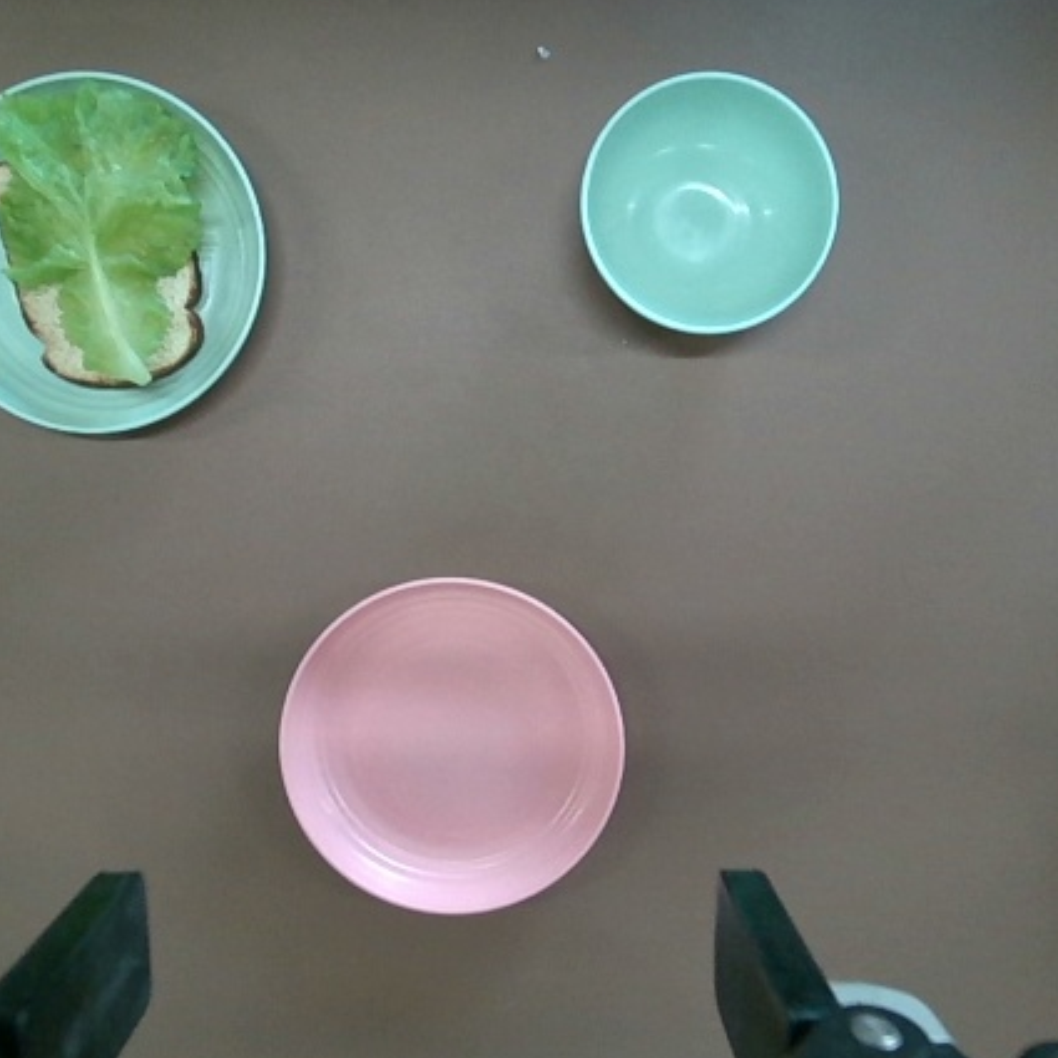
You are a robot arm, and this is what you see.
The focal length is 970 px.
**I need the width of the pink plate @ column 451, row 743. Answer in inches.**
7.7 in.

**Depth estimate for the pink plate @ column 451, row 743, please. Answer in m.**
0.570 m.

